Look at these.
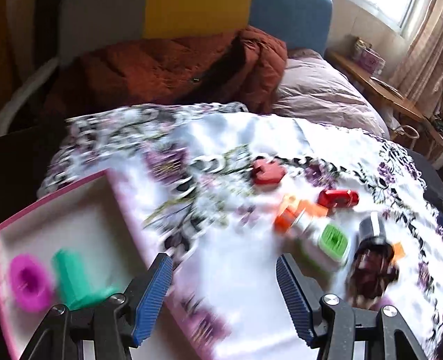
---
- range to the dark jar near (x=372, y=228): 228 mm
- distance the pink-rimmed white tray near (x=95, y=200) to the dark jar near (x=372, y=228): 350 mm
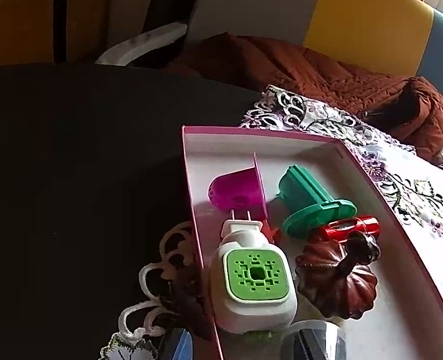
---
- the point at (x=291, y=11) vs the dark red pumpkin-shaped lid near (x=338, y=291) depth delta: 681 mm
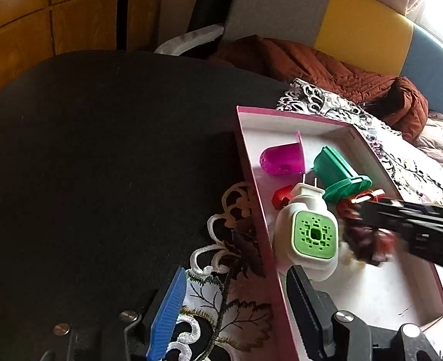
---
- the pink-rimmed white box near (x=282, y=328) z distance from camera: 135 mm
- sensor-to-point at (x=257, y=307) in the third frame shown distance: 160 mm
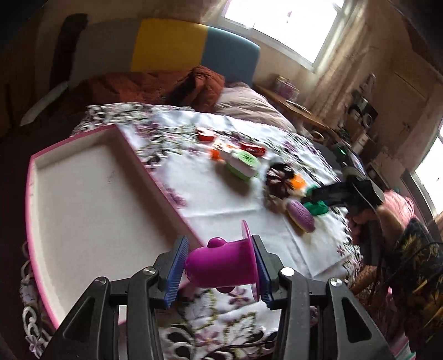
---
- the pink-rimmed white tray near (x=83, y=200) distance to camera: 184 mm
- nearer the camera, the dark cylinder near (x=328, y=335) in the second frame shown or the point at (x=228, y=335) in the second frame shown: The dark cylinder near (x=328, y=335) in the second frame shown
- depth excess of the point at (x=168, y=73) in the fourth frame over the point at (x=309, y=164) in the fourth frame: 153 mm
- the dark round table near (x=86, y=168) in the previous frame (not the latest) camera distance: 235 mm
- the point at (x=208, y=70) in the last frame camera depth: 660 mm
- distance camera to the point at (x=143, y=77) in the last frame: 596 mm
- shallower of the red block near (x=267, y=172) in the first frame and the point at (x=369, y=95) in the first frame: The red block near (x=267, y=172) in the first frame
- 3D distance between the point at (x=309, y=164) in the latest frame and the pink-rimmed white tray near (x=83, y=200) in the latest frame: 585 mm
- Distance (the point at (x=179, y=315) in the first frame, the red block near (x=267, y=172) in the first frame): 200 mm
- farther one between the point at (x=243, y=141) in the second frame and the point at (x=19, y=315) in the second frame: The point at (x=243, y=141) in the second frame
